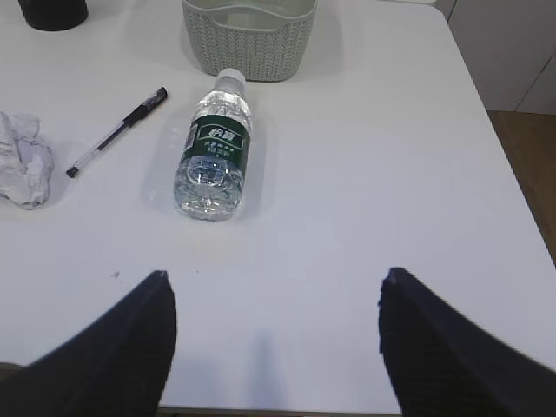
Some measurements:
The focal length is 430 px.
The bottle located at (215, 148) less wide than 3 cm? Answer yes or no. No.
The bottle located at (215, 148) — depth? 14.7 in.
